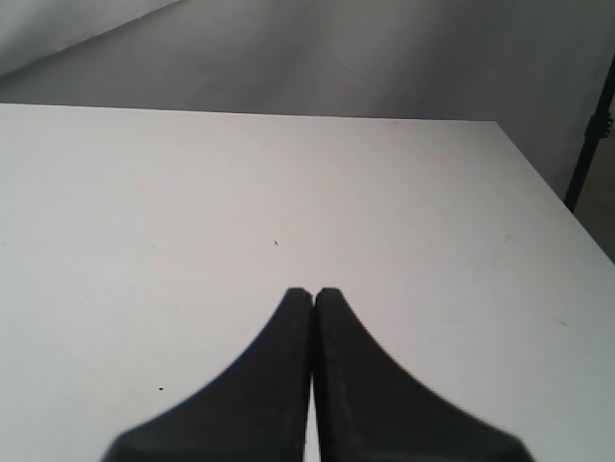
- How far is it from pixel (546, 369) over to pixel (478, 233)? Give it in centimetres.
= 15.8
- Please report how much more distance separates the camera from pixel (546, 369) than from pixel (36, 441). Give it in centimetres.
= 6.4
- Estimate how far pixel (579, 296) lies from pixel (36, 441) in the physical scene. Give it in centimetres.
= 40.3
